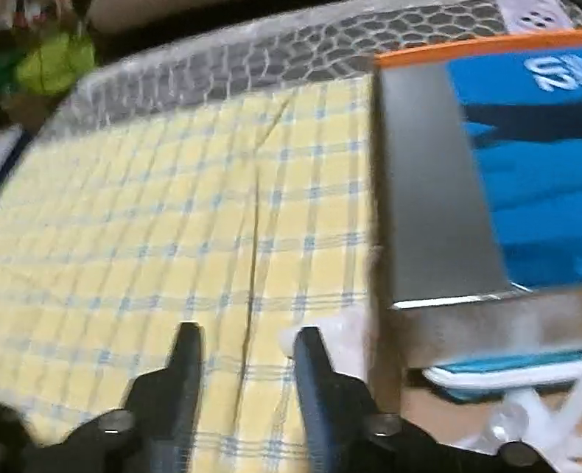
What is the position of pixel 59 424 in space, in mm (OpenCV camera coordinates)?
(-155, 131, 263)

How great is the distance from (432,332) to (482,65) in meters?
0.16

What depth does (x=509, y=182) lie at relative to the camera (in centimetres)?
17.5

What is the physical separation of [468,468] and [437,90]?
20.5 cm

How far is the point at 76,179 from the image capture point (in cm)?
45.2

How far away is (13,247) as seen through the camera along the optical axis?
16.07 inches

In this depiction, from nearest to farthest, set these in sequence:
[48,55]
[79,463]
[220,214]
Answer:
[79,463]
[220,214]
[48,55]

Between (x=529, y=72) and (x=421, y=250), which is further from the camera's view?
(x=529, y=72)

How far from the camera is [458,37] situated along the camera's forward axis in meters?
0.42

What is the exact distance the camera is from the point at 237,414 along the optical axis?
0.24 metres

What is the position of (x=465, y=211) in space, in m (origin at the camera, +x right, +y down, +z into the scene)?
(0.070, -0.009, 0.173)

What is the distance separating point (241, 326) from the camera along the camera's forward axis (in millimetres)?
276

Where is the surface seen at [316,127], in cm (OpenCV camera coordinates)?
(2.3, -9.4, 38.4)

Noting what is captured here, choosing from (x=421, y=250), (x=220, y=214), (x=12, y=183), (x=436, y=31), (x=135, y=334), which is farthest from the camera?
(x=12, y=183)

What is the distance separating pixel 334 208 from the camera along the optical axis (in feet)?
1.06

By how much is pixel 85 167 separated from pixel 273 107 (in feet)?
0.72

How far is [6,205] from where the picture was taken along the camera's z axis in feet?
1.54

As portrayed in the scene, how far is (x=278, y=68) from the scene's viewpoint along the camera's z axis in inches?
18.54

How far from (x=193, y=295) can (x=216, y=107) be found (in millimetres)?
226

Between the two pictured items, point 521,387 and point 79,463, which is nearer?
point 79,463

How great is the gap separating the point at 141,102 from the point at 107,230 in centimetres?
21.6

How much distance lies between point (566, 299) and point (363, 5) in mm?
485

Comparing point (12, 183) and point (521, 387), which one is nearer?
point (521, 387)
